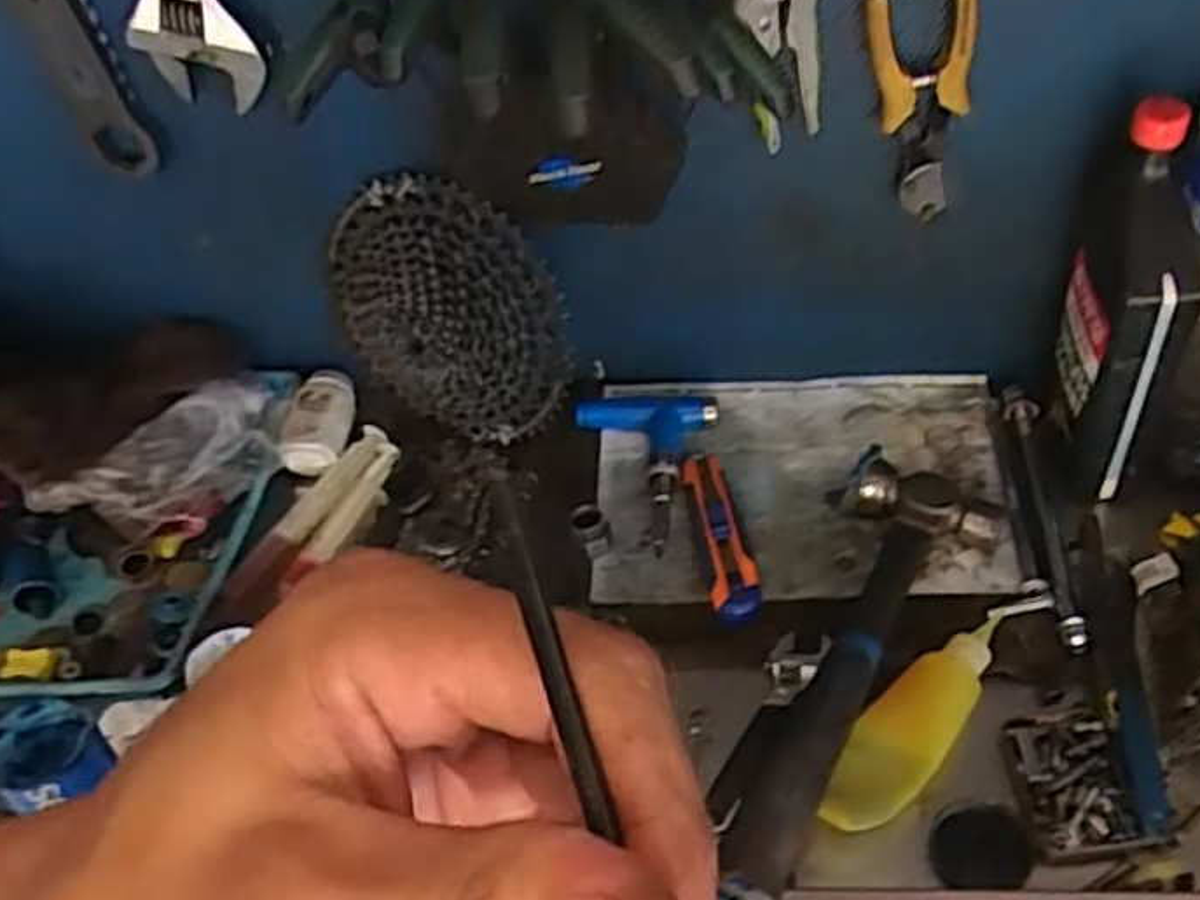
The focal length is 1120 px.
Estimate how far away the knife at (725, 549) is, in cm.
76.7
